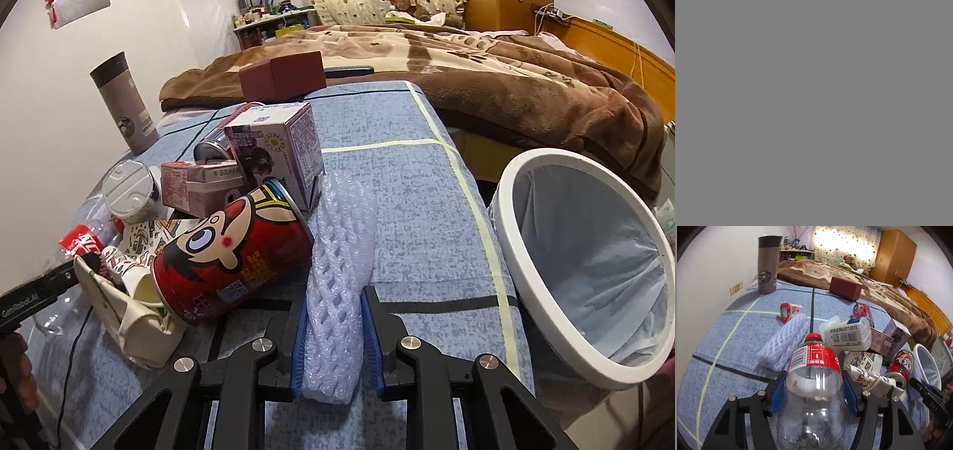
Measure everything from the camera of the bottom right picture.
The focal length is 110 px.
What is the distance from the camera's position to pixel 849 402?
0.251ft

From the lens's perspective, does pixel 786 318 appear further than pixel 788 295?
No

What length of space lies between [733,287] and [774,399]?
1.349 meters

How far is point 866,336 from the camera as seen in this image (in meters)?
0.130

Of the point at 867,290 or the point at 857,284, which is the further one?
the point at 867,290

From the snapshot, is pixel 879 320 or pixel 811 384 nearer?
pixel 811 384

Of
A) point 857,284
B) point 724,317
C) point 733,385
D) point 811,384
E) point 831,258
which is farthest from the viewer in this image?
point 831,258

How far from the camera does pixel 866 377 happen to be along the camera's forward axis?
4.57 inches

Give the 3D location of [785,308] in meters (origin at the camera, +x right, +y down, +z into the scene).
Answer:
(-0.058, -0.077, 0.208)

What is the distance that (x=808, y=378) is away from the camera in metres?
0.085

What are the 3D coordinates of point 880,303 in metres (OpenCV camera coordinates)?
(0.437, -0.271, 0.555)

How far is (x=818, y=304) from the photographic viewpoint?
28.5 centimetres

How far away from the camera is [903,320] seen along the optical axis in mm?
557

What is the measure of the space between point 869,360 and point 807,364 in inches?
4.82

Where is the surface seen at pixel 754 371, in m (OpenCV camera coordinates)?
(-0.086, 0.038, 0.134)

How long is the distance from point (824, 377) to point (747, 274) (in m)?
1.566

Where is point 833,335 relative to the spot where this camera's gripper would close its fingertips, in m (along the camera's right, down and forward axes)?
(0.028, -0.048, 0.018)

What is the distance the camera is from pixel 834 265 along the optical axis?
1967 millimetres

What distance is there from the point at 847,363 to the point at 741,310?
10.81 inches

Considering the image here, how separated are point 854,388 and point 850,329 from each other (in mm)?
75

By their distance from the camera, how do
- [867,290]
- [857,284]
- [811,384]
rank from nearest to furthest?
[811,384] < [857,284] < [867,290]

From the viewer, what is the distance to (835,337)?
0.481ft

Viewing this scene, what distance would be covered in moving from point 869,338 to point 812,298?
22.7cm

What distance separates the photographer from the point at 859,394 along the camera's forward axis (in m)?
0.072

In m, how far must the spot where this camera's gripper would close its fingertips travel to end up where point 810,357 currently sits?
0.039

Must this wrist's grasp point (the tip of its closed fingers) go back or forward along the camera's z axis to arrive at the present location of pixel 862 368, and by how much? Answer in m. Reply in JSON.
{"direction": "forward", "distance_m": 0.025}

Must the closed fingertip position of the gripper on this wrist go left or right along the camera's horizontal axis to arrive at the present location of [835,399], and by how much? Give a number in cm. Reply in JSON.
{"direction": "right", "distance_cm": 1.8}
